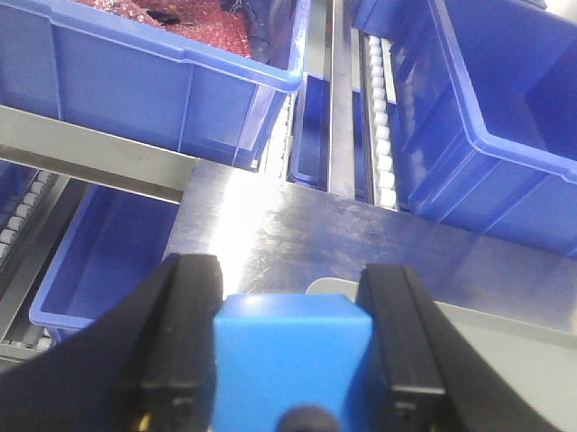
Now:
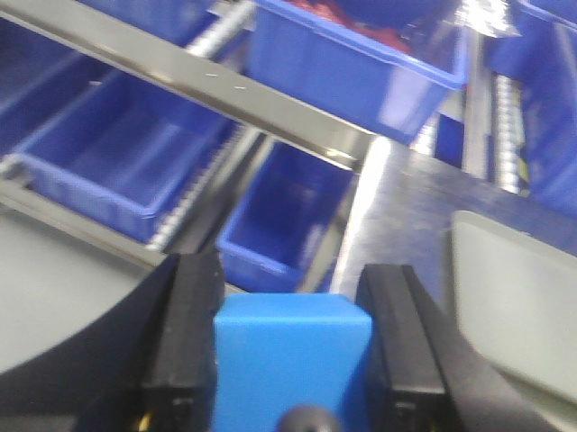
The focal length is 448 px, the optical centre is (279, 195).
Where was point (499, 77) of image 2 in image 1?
[367, 38]
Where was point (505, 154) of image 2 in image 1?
[379, 145]
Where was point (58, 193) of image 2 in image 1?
out of view
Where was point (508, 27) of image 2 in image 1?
out of view
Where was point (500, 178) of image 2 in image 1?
[374, 181]
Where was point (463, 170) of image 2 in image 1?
[326, 191]
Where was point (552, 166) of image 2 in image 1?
[433, 166]
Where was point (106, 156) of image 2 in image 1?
out of view
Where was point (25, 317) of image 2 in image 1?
out of view
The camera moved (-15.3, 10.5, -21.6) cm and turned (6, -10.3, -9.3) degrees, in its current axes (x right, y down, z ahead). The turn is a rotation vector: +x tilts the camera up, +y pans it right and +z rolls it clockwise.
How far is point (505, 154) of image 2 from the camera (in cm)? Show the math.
Match in image 1: (379, 145)
Lens distortion: small
Corrected for the turn = (379, 145) rotated by (-6, 10.3, 9.3) degrees = (471, 215)
Disparity in y = 215 - 154 = 61 px
Pixels from centre = 215 - 195 = 20 px
Depth = (focal length * move down - pixels from centre * move ahead) / disparity = (448 * 10.5 - 20 * (-21.6)) / 61 = (4704 - (-432)) / 61 = 5136 / 61 = 84.2 cm
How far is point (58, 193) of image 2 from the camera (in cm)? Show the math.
Match in image 1: out of view, so can't triangulate
Depth by eye ~ 104.4 cm
